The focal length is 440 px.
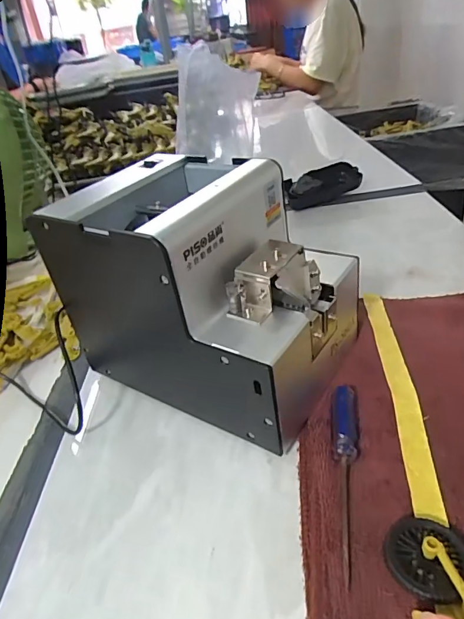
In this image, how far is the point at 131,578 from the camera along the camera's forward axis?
227 millimetres

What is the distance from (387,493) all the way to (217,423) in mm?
114

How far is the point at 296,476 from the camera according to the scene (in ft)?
0.861

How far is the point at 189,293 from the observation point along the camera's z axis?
0.274m

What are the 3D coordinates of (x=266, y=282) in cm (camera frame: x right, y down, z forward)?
(2.1, -1.6, 26.0)

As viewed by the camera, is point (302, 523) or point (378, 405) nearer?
point (302, 523)

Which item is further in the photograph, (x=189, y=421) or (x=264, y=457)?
(x=189, y=421)

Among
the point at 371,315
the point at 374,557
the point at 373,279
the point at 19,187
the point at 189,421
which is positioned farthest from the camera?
the point at 19,187

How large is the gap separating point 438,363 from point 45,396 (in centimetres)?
30.8

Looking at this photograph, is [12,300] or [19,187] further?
[19,187]

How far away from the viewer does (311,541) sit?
226 mm

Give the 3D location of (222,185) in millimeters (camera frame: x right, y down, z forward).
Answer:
(-6, -78, 275)

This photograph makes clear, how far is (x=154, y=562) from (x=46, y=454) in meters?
0.118

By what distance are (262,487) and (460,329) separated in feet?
0.638

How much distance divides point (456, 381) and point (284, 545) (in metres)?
0.161

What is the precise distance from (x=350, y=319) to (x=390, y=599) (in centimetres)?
18.0

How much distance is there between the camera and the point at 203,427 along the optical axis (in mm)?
298

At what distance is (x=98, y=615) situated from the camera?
0.706ft

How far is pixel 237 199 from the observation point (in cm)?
27.5

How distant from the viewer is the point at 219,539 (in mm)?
240

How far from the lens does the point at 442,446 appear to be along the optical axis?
255 mm

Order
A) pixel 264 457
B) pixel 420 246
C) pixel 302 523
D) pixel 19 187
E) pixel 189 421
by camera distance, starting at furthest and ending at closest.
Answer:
pixel 19 187
pixel 420 246
pixel 189 421
pixel 264 457
pixel 302 523

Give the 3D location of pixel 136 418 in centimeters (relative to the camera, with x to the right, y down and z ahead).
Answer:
(-6.9, 7.9, 31.7)
